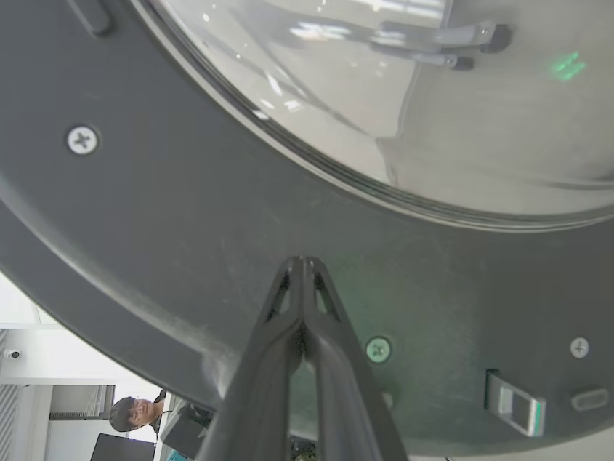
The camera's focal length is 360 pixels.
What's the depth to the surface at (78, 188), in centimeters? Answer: approximately 12.4 cm
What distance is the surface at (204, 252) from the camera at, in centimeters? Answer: approximately 13.4 cm
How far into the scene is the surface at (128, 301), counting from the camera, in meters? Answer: approximately 0.128 m
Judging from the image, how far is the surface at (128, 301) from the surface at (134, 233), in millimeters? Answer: approximately 25 mm
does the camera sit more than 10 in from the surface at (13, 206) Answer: no
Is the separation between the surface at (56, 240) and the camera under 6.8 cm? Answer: no
